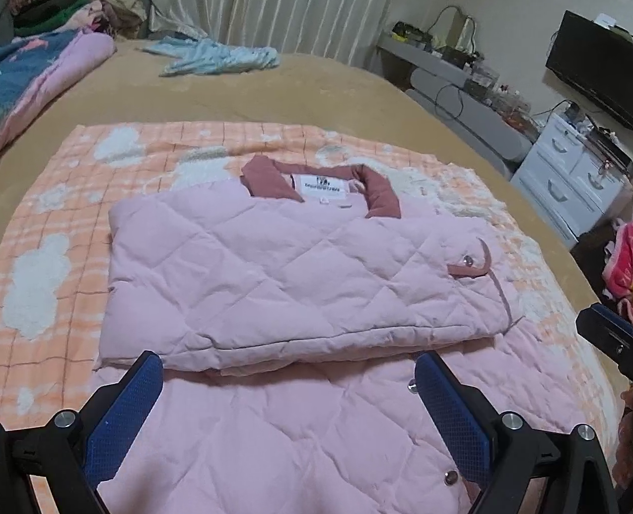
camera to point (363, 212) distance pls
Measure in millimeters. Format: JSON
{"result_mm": 456}
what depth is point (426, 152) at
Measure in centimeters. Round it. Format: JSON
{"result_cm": 77}
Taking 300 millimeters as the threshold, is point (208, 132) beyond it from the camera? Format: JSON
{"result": true}
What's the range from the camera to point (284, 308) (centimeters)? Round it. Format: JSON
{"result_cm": 23}
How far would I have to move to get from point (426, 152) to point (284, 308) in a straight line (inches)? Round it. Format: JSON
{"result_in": 28}
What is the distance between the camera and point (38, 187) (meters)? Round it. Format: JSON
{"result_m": 0.32}
